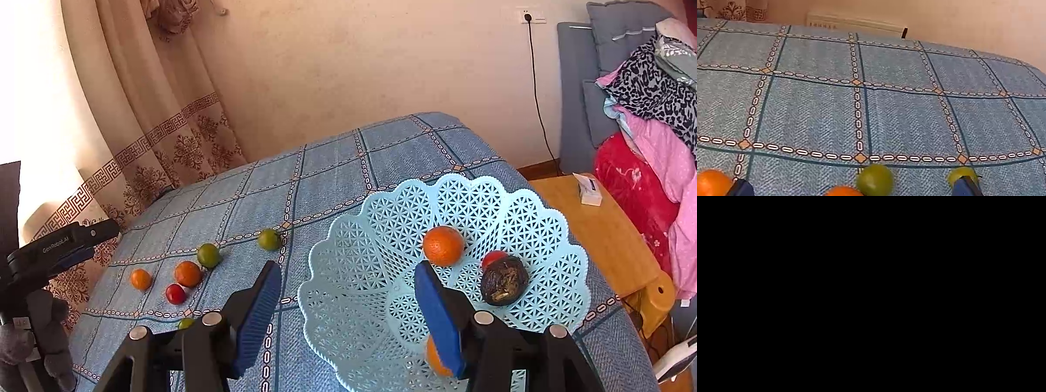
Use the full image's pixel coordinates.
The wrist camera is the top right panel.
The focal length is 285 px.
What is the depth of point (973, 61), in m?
0.521
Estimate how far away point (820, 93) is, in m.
0.374
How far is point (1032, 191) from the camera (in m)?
0.297
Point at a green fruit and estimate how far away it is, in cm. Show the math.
Pixel: (875, 181)
Opposite edges: (861, 169), (890, 194)
Span in the image = √((890 - 861)² + (194 - 169)²) = 38 px
Actual span ≈ 3.7 cm
Distance from the camera = focal length × actual span / span in the image = 285 × 3.7 / 38 = 27.8 cm
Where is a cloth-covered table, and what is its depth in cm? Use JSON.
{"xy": [810, 104], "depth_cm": 35.5}
